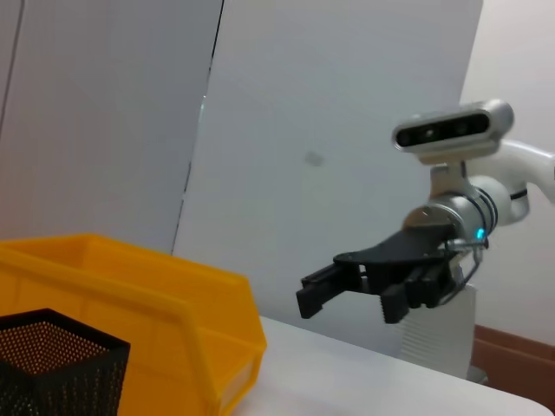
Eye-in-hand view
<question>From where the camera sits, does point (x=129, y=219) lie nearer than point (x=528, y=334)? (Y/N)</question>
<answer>Y.</answer>
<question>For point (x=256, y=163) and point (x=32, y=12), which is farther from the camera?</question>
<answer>Point (x=256, y=163).</answer>
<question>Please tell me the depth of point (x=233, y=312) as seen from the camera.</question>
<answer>519 mm.</answer>
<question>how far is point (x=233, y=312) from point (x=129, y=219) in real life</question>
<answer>291 mm.</answer>
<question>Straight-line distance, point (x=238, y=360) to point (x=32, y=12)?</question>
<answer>380 mm.</answer>
